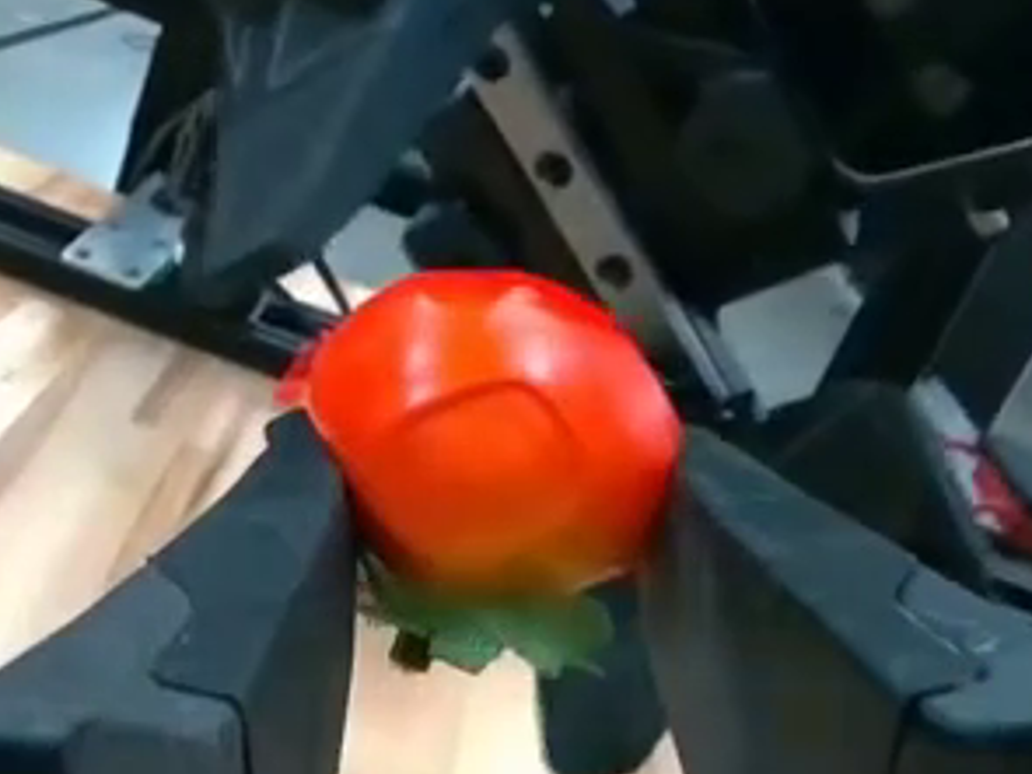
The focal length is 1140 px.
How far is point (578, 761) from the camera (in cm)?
13.8
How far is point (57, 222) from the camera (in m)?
0.698
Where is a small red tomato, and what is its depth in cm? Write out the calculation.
Pixel: (481, 394)
Edge pixels: (412, 278), (580, 585)
Apparent span = sqrt((580 - 412)**2 + (585 - 278)**2) = 350 px
True span ~ 2.9 cm
Distance from the camera = focal length * true span / apparent span = 1140 * 2.9 / 350 = 9.4 cm
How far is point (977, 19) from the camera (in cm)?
16.4
